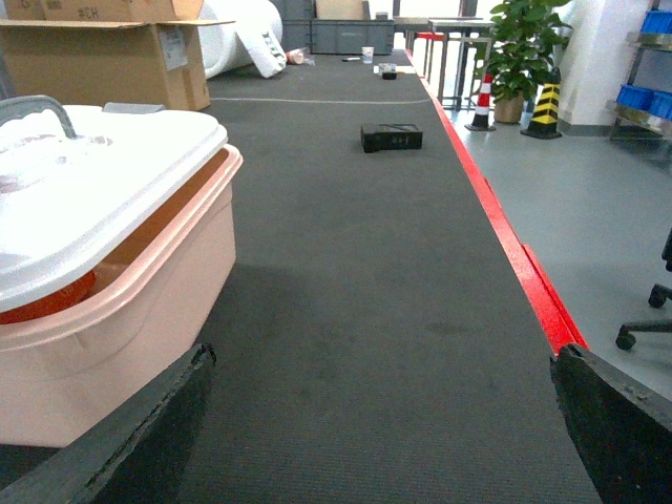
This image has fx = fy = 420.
Input: What's the straight distance from the red edge strip @ (495, 221) over to the surface at (407, 259)?
Output: 19.9 centimeters.
Input: How far off is the surface at (107, 454) from the surface at (264, 173)?
Output: 81.4 centimeters.
Input: how much further is the red edge strip @ (495, 221) than the surface at (407, 259) from the cam
Output: 10.7 centimeters.
Input: What distance is the surface at (581, 418) from the camera at?
Output: 8.9 centimeters.
Input: Is it the surface at (490, 348) or the surface at (418, 107) that's farther from the camera?
Output: The surface at (418, 107).
Input: depth of the surface at (264, 173)
Output: 84.5 centimeters.
Input: which of the surface at (510, 300) and the surface at (107, 454) does the camera see from farther away
Output: The surface at (510, 300).
